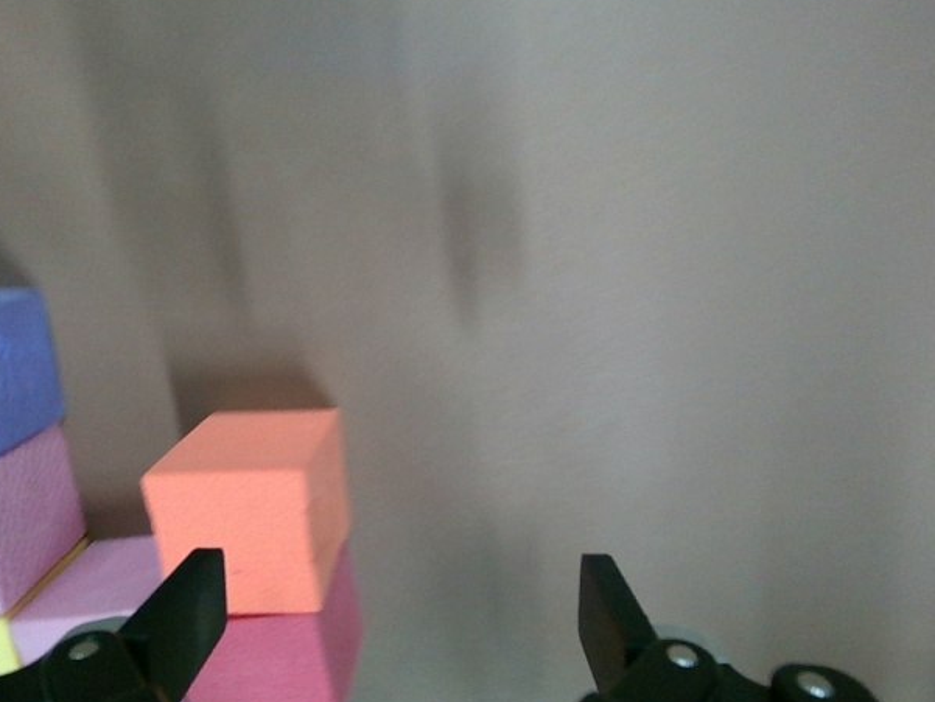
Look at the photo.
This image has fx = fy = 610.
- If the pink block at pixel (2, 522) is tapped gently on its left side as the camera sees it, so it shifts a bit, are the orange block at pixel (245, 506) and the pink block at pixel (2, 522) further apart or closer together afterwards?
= closer together
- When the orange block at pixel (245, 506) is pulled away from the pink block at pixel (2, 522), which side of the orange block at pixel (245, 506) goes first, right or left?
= right
